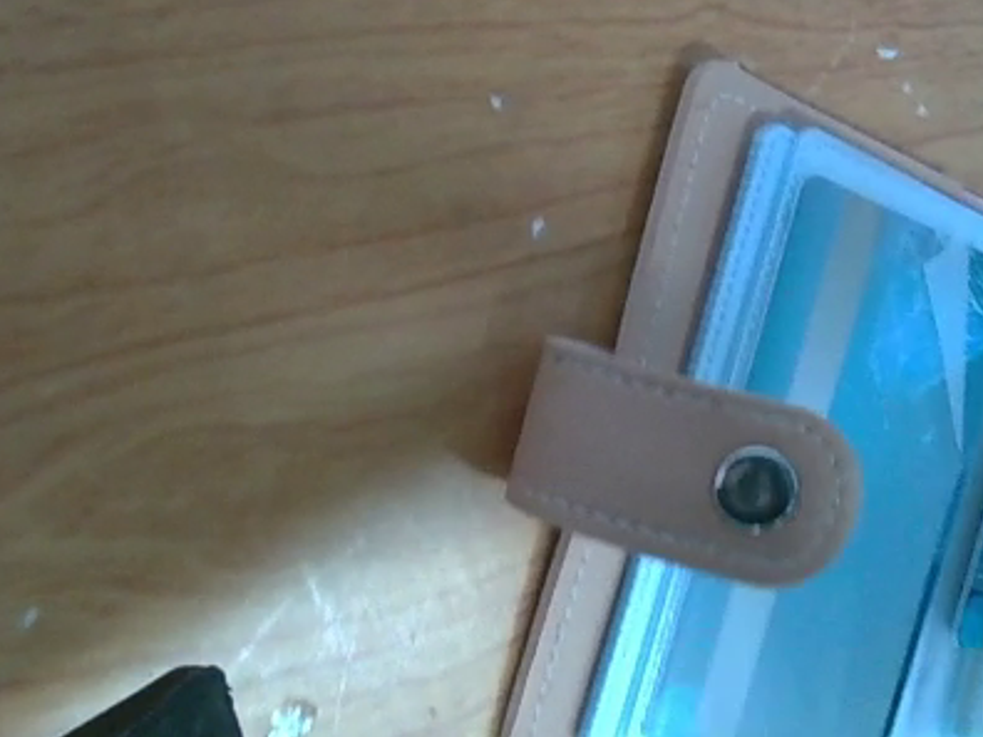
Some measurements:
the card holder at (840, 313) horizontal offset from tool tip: right by 0.034 meters
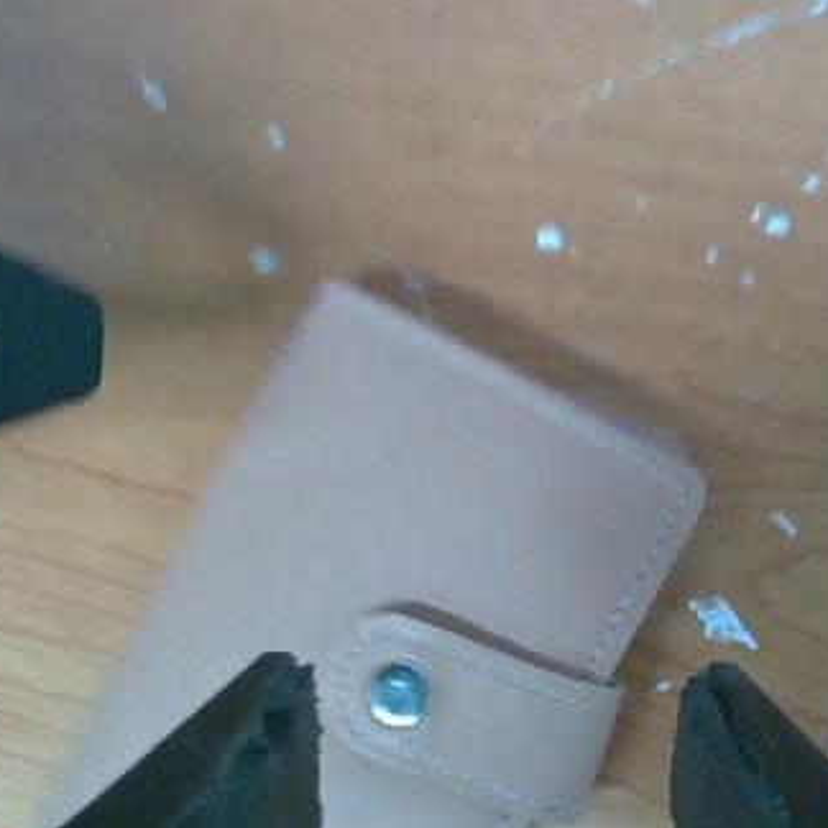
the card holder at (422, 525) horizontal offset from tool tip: left by 0.014 meters
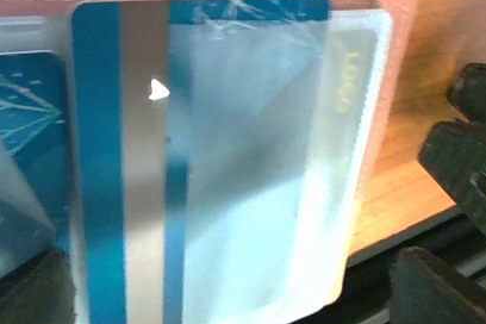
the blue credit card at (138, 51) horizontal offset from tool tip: left by 0.016 meters
